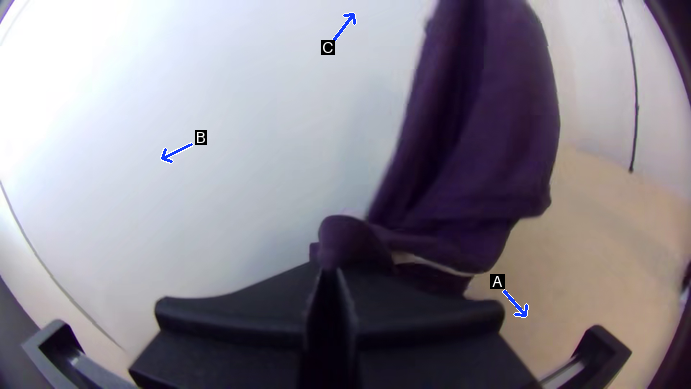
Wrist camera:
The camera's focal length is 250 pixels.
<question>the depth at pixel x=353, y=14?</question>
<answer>455 millimeters.</answer>
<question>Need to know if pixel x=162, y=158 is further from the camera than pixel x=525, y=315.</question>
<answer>Yes.</answer>
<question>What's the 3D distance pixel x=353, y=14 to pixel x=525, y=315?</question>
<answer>669 millimeters.</answer>
